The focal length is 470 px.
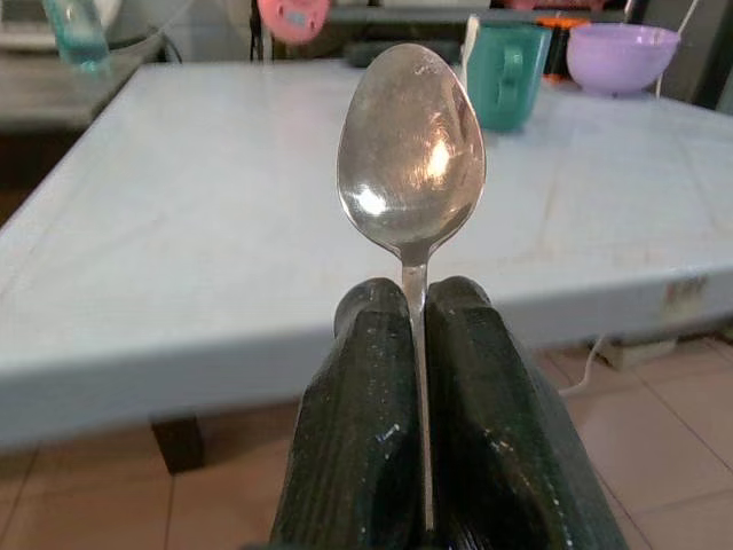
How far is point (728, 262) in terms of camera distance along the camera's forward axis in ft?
0.842

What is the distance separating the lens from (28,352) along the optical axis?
0.173 meters

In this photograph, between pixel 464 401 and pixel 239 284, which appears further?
pixel 239 284

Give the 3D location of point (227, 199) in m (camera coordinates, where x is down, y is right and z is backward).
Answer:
(-0.045, -0.094, -0.306)

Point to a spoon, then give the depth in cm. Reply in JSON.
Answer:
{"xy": [412, 149], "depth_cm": 11.8}

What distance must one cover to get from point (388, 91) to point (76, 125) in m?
0.516

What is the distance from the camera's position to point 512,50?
40.1cm

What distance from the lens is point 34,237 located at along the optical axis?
257mm

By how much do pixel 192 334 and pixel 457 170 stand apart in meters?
0.127

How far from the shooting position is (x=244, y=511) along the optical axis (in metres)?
0.843

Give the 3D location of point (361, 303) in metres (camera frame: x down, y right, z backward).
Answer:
(0.007, -0.001, -0.084)

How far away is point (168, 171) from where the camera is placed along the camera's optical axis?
1.154ft

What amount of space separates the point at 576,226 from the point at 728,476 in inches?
38.07

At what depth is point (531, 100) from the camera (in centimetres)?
44.5

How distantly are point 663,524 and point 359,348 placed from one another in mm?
1044

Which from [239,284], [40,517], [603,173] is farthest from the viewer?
[40,517]

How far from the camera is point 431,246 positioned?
11.8 centimetres

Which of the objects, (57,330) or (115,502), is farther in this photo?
(115,502)
